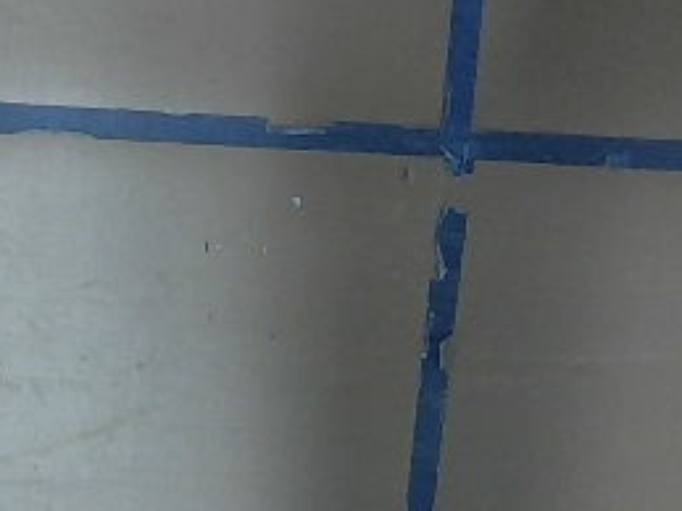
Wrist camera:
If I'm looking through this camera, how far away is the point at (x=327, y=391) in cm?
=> 42.5 centimeters
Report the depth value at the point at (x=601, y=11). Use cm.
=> 40.5 centimeters
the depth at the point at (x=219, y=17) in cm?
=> 39.3 centimeters
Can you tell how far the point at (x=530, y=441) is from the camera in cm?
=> 43.7 centimeters
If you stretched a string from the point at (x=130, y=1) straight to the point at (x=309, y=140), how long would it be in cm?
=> 7.4 centimeters
